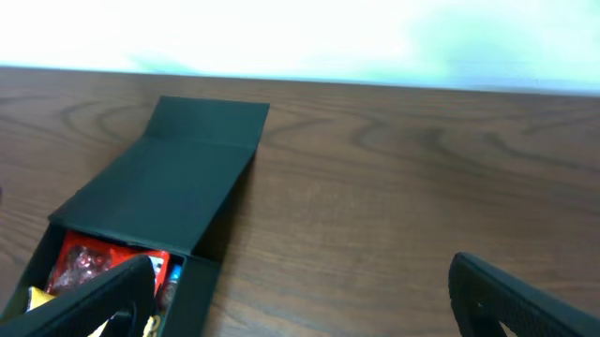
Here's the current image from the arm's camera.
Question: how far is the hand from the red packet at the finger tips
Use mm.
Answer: My estimate: 371 millimetres.

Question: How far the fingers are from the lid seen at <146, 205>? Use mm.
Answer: Around 328 millimetres, I'd say.

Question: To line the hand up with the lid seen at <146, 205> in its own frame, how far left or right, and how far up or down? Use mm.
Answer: It's 184 millimetres to the left and 124 millimetres down in the gripper's frame.

